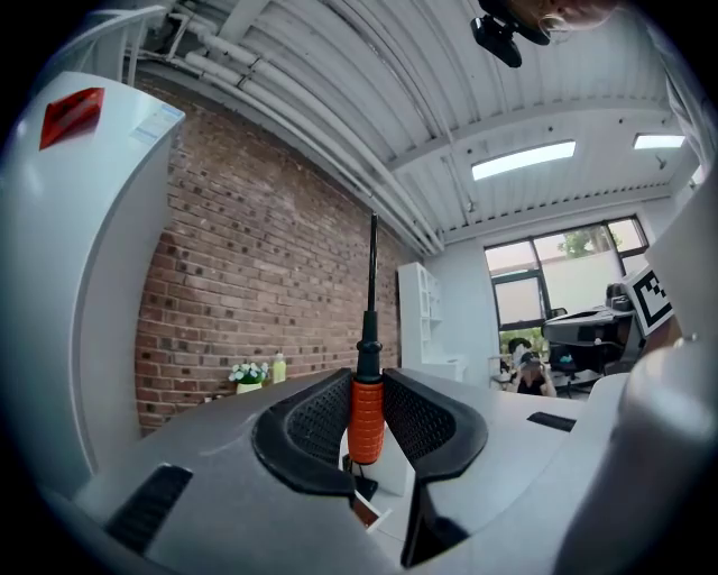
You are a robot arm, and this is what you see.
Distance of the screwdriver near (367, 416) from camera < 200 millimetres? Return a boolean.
True
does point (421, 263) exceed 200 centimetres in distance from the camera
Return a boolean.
True
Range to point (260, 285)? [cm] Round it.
86 centimetres.
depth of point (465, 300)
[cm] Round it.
262 centimetres.
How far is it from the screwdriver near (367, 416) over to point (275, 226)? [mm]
1146 millimetres.
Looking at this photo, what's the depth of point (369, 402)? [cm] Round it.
9 centimetres.
